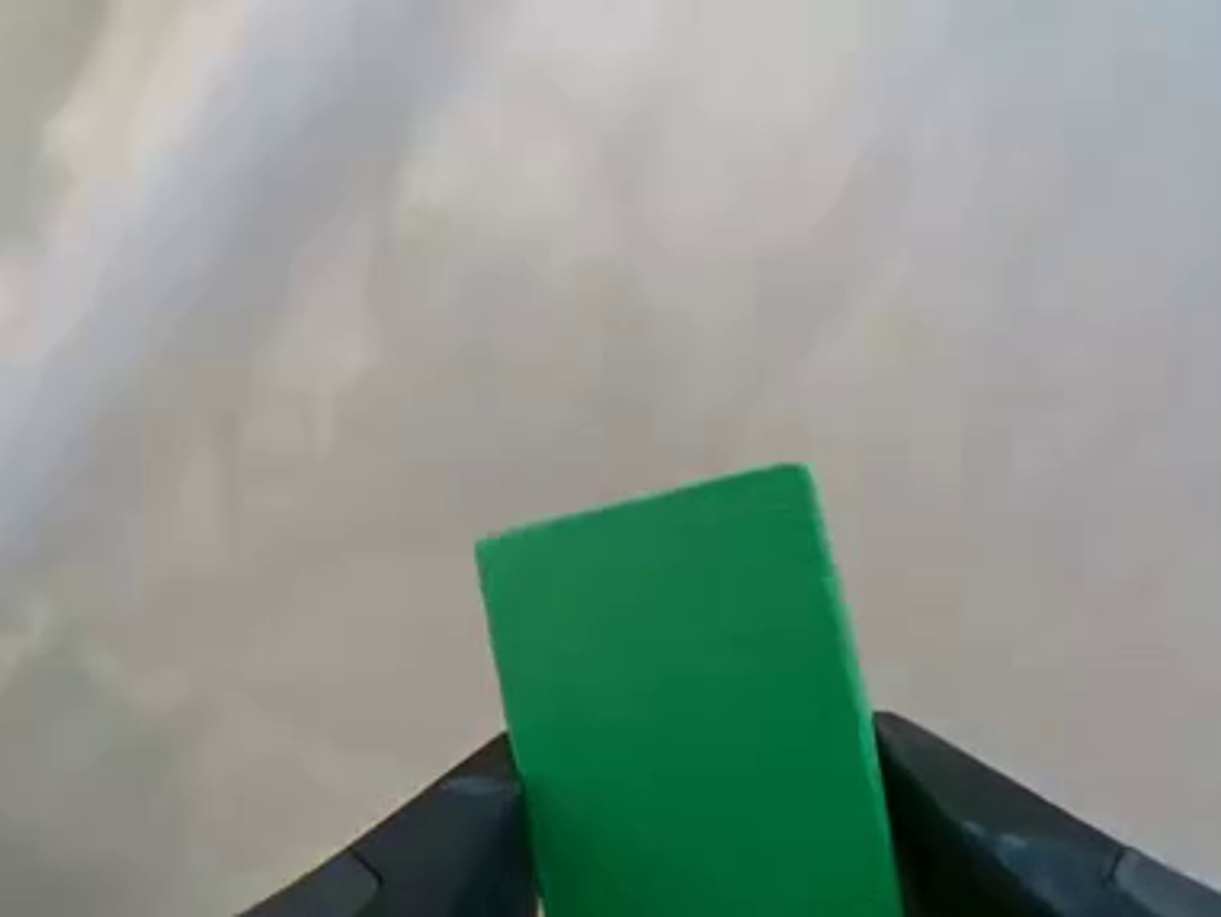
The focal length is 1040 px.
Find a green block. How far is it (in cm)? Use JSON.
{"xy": [668, 626], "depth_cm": 8.5}
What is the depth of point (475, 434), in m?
0.189
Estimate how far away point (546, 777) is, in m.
0.086
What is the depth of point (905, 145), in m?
0.184
